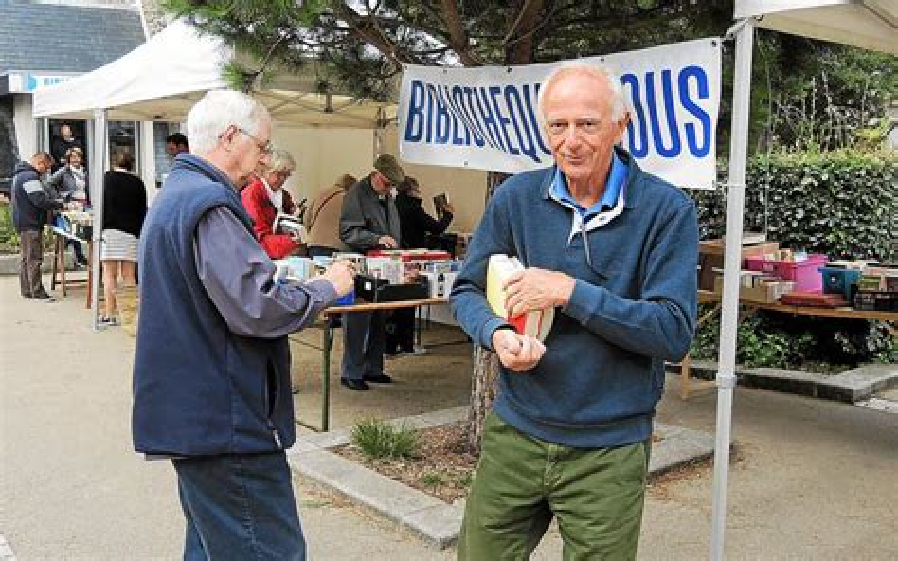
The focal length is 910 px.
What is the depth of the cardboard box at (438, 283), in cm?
591.4
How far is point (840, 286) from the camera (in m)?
5.79
